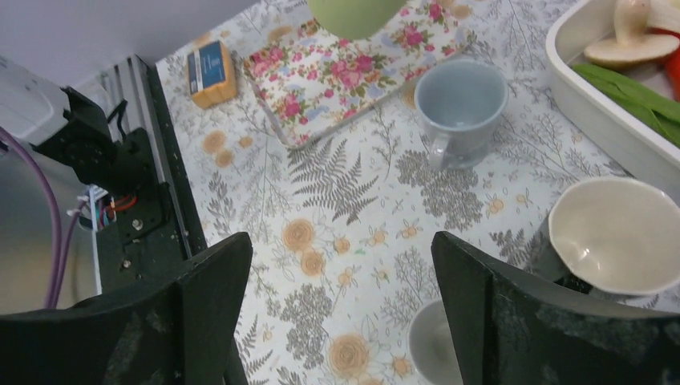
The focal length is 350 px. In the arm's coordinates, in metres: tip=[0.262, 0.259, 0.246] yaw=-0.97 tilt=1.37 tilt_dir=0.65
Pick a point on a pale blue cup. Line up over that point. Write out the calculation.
Pale blue cup: pixel (461, 95)
Going straight down, the gripper lands at: (399, 321)
Offset right in the picture ≈ 0.090 m
Offset up in the picture ≈ 0.213 m
Picture right, in the arm's axes = (cos(yaw), sin(yaw)) = (cos(-0.97), sin(-0.97)) = (0.565, -0.825)
Picture up, in the arm's axes = (-sin(yaw), cos(yaw)) = (0.825, 0.565)
Move = offset right × picture right + offset up × picture up = 0.090 × (0.565, -0.825) + 0.213 × (0.825, 0.565) = (0.227, 0.046) m
Goal = tip + move = (0.262, 0.259) + (0.227, 0.046) = (0.489, 0.305) m
Distance to move = √(0.227² + 0.046²) = 0.232 m
Lined up already (within 0.02 m)? 0.232 ≥ 0.02, so no
